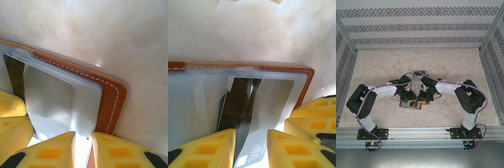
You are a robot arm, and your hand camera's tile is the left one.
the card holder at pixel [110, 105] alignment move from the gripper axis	1 cm right, 3 cm up
